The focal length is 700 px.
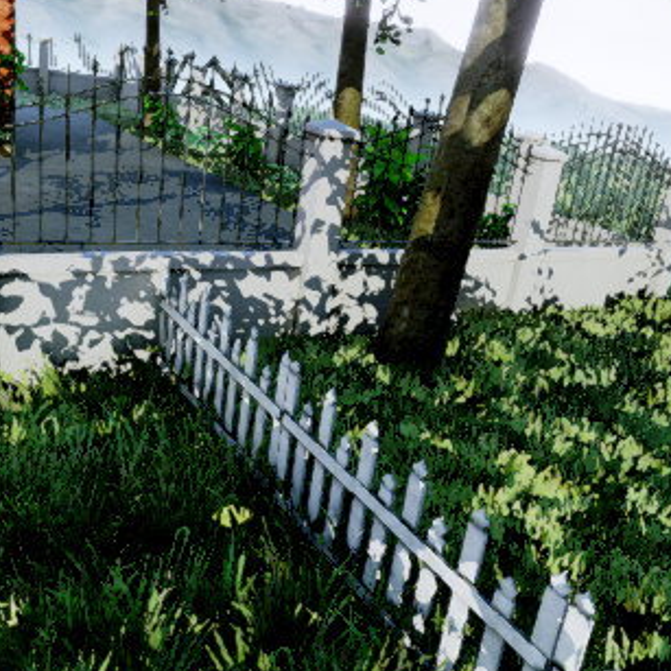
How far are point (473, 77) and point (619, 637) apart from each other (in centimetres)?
475

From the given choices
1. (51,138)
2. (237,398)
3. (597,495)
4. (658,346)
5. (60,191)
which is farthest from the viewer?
(51,138)

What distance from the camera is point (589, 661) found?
3.68 meters

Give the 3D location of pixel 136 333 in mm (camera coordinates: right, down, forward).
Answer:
(-1856, -38, 6750)

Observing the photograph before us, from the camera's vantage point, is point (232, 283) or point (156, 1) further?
point (156, 1)

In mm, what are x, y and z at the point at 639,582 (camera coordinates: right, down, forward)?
(1894, 1522, 4264)

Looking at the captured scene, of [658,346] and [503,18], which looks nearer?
[503,18]

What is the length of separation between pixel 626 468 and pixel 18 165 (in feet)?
49.6

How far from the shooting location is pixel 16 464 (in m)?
4.87

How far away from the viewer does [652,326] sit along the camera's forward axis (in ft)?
31.8

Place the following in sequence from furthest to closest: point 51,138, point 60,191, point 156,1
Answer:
point 156,1 → point 51,138 → point 60,191

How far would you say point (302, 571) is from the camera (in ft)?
13.1

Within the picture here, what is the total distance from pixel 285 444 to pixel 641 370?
15.3 feet

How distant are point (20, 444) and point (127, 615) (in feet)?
7.55

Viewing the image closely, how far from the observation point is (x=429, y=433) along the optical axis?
5654 millimetres

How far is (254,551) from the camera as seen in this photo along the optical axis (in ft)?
15.0

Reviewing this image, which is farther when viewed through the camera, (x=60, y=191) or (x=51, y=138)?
(x=51, y=138)

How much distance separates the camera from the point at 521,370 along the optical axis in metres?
7.23

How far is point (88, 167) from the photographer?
56.8 feet

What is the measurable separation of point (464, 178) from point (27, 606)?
16.0 ft

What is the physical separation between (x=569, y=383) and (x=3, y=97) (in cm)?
1594

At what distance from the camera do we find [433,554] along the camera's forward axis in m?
3.56

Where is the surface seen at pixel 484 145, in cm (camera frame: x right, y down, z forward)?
(141, -179, 642)
